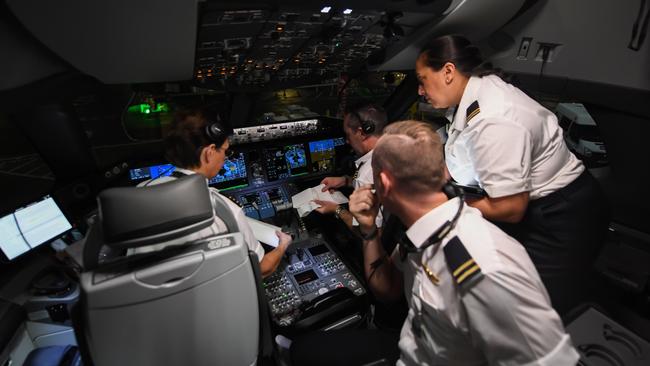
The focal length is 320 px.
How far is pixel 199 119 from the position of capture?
143 centimetres

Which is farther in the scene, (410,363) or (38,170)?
(38,170)

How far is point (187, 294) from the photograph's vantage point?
3.28ft

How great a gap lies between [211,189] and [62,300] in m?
1.03

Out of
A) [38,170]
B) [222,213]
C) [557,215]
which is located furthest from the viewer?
[38,170]

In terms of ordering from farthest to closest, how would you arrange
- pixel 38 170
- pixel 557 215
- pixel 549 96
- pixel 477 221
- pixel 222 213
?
pixel 38 170 → pixel 549 96 → pixel 557 215 → pixel 222 213 → pixel 477 221

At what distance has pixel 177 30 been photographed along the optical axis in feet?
4.50

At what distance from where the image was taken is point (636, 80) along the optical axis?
1.67m

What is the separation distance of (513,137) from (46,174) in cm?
722

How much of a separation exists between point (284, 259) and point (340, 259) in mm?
380

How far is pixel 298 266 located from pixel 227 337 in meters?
0.94

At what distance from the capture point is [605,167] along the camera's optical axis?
2.36 metres

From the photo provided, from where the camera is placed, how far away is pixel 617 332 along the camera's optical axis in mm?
1771

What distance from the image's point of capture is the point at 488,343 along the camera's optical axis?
0.81 meters

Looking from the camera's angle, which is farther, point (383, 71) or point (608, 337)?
point (383, 71)

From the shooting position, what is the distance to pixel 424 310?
3.25ft

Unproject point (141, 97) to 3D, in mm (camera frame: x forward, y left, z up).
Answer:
(3523, 2043, 952)

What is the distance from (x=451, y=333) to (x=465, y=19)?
5.97 feet

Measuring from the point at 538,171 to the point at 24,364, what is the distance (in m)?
2.63

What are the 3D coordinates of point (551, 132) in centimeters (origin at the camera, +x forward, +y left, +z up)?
(152, -109, 24)

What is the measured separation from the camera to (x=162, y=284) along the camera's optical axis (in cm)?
95

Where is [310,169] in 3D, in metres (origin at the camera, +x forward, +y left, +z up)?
(2.56, 0.12, 0.11)
